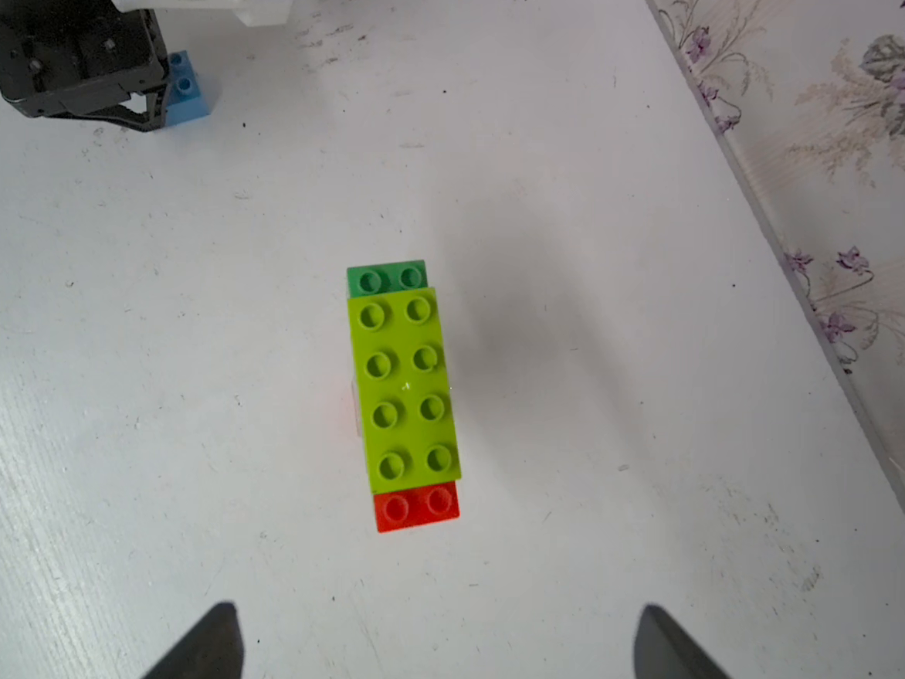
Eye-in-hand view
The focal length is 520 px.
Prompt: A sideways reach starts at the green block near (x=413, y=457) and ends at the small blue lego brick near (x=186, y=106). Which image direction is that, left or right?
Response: Left.

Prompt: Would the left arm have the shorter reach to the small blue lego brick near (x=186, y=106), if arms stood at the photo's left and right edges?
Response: Yes.

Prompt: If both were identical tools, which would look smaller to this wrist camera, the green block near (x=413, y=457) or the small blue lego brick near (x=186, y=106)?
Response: The small blue lego brick.

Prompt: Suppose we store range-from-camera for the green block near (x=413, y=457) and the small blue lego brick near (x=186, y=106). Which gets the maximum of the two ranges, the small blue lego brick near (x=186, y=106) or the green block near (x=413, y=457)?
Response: The small blue lego brick.

